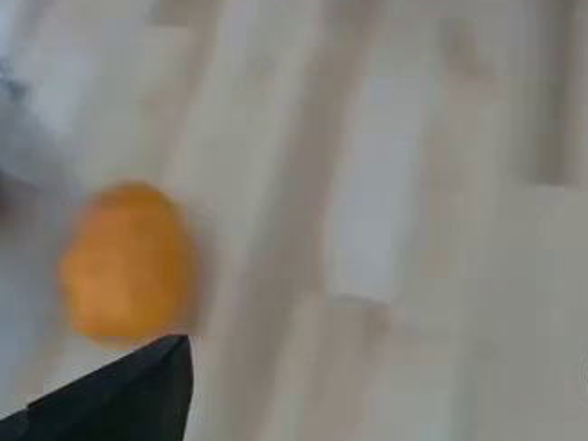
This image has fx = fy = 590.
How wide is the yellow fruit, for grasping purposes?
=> From the image, the width of the yellow fruit is estimated at 6.4 centimeters.
